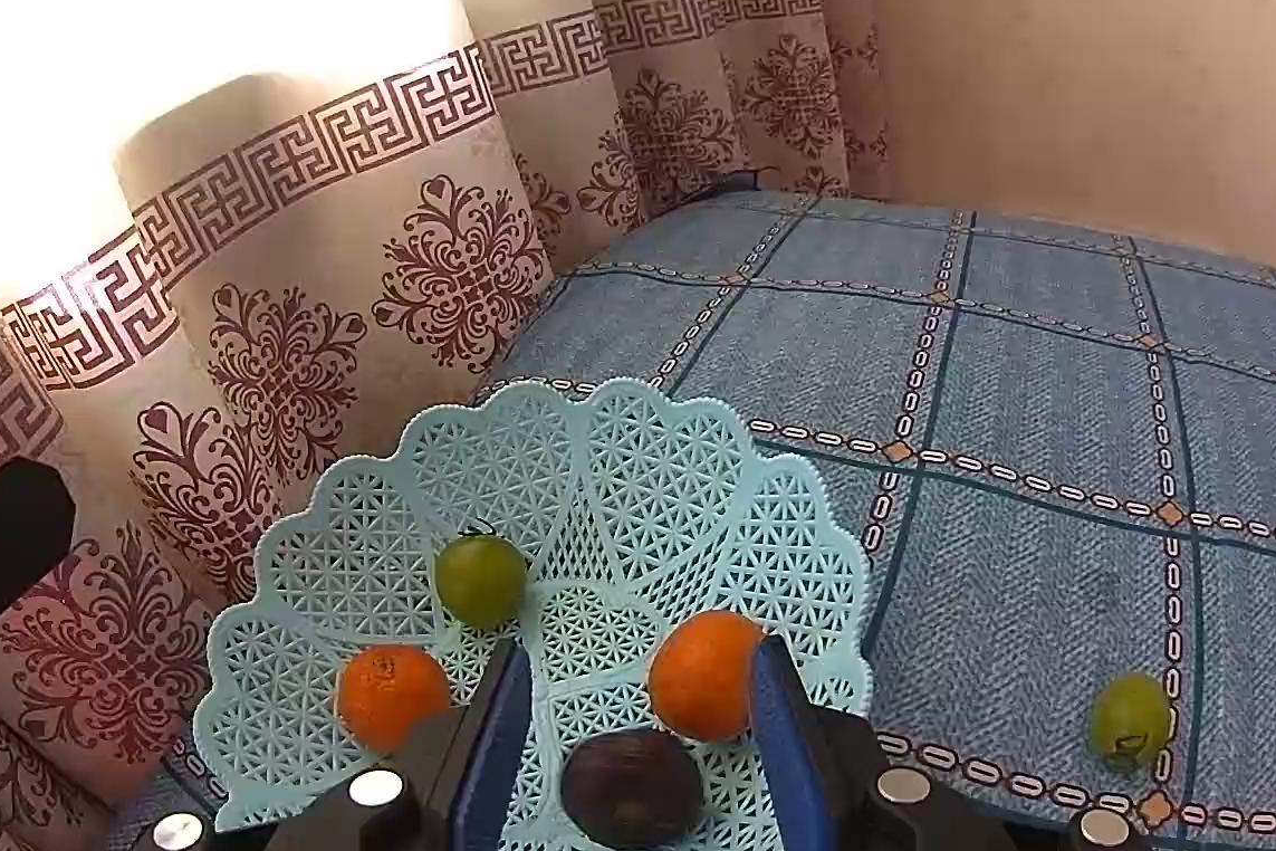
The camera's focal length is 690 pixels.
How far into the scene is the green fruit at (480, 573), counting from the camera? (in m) around 0.246 metres
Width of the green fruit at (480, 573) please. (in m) around 0.033 metres
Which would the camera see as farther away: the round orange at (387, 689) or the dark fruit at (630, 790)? the round orange
